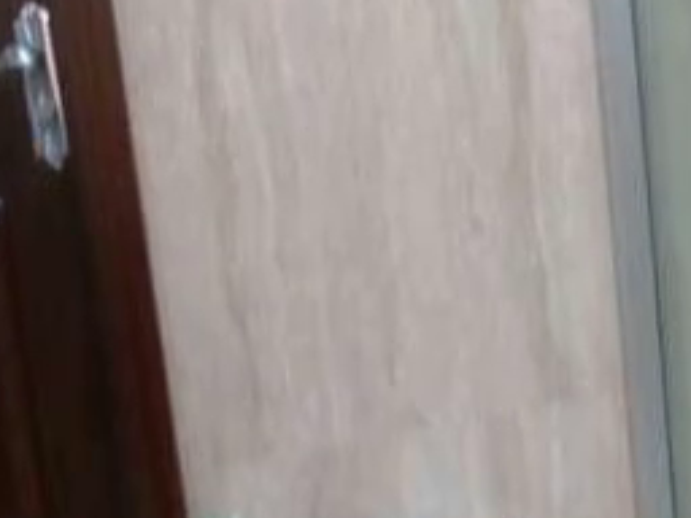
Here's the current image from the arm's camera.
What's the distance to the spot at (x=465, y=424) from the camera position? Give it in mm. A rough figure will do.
Approximately 991 millimetres
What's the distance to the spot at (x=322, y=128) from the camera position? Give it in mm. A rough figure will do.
Approximately 959 millimetres
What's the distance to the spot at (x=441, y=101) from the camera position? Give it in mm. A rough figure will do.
Approximately 962 millimetres
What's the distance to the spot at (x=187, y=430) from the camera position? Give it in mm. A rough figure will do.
Approximately 982 millimetres
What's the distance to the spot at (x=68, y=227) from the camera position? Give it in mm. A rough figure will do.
Approximately 1052 millimetres
